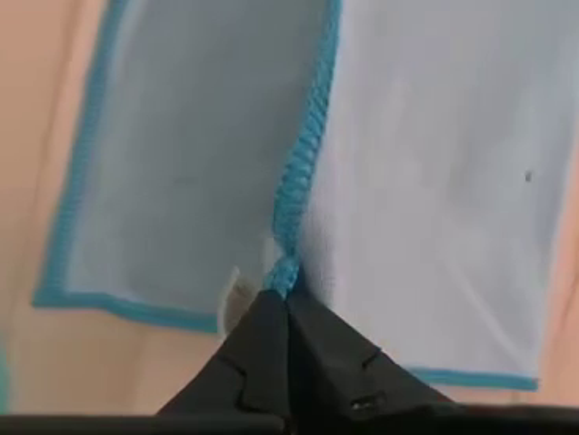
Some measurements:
Between the surface at (222, 14) and the surface at (546, 356), the one lying at greater depth is the surface at (546, 356).
The range from the camera to the surface at (367, 68) is 20.2 cm.
Looking at the surface at (532, 159) and the surface at (367, 152), the one further back is the surface at (532, 159).
The surface at (411, 290) has a depth from the camera of 20.8 cm.
Relative to the camera, the surface at (567, 287) sits at a depth of 24.1 cm.
